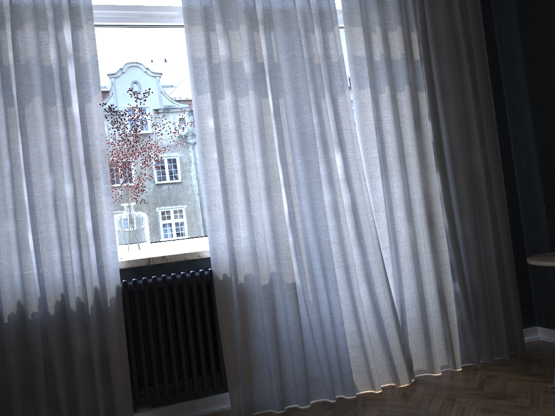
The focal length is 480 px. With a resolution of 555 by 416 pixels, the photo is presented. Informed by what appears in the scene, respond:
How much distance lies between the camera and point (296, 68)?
8.30 feet

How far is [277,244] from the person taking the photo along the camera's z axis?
2.44 metres

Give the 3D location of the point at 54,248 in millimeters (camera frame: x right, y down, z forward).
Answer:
(-1017, 152, 2191)

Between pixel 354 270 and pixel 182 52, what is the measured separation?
160cm

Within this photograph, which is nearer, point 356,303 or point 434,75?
point 356,303

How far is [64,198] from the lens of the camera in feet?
7.13

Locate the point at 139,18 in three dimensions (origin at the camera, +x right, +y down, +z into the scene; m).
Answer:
(-0.78, -1.12, 2.72)

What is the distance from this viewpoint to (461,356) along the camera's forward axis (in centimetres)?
275

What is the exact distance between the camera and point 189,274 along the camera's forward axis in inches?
95.2

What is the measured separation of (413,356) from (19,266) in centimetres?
205

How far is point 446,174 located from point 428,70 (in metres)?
0.61

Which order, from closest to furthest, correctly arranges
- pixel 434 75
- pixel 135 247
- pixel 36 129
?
pixel 36 129 → pixel 135 247 → pixel 434 75

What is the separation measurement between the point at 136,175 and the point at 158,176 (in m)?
0.12

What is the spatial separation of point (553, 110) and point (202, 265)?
222cm

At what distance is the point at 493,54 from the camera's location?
3.17m

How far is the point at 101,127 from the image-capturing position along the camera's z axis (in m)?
2.29

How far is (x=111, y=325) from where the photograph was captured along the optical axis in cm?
219

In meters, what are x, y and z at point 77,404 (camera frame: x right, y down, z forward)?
(-0.89, 0.84, 2.13)

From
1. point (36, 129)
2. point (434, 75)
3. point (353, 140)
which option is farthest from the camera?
point (434, 75)

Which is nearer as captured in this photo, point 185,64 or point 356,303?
point 356,303

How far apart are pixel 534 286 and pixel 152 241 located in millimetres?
2412

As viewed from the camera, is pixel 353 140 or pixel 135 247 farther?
pixel 353 140

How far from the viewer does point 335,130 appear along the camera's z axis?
2.60m
